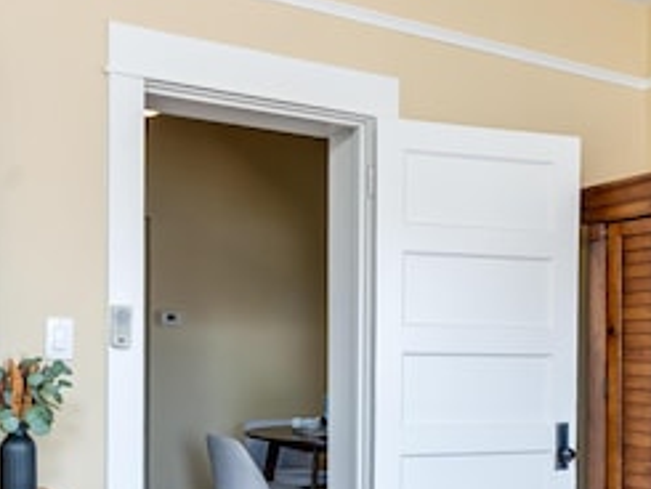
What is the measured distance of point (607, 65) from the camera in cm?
395

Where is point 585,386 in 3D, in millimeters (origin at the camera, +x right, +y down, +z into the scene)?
(1163, 650, 3660)

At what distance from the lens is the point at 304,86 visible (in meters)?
2.98

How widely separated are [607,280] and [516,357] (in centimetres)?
52

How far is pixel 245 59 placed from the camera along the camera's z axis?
288 centimetres

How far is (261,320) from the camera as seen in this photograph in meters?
5.88

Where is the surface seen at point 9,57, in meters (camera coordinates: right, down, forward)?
(-0.94, -0.54, 2.48)

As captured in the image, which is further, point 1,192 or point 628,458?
point 628,458

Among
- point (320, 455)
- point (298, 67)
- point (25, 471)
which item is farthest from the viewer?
point (320, 455)

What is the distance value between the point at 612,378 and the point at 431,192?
107 cm

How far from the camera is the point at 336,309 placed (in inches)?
130

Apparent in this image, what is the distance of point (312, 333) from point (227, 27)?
3.49 metres

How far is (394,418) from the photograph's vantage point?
2.98 metres

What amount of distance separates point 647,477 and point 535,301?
2.61 feet

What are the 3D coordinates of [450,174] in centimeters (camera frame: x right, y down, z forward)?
(47, -25, 318)

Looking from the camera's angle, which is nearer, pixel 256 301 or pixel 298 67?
pixel 298 67

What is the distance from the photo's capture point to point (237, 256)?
19.2 feet

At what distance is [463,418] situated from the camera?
10.1 ft

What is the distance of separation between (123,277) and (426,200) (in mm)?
1185

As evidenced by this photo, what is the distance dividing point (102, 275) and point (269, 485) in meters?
2.48

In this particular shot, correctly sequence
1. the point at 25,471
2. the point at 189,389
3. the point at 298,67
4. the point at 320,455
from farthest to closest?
the point at 189,389, the point at 320,455, the point at 298,67, the point at 25,471

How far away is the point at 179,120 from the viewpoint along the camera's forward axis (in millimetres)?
5718
